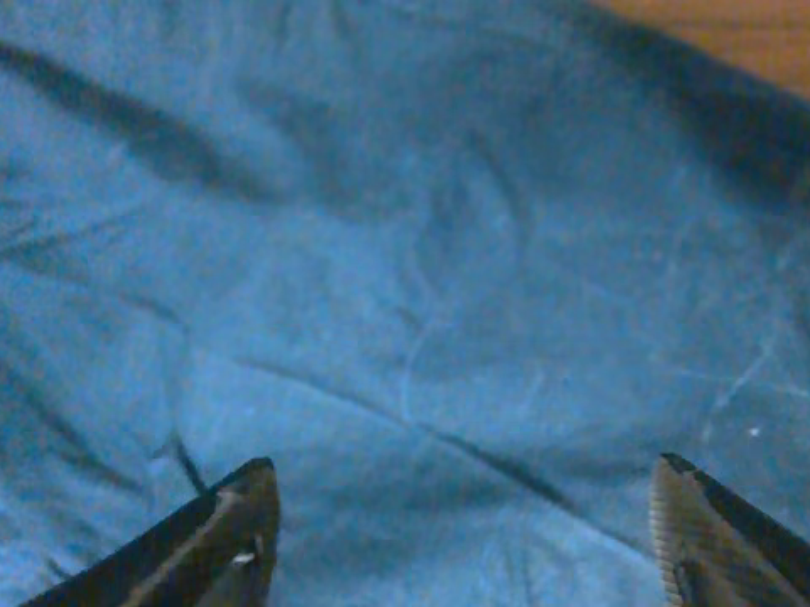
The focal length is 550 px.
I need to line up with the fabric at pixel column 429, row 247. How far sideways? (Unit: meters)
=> Left 0.011 m
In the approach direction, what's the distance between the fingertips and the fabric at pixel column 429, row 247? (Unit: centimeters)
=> 9.7 cm
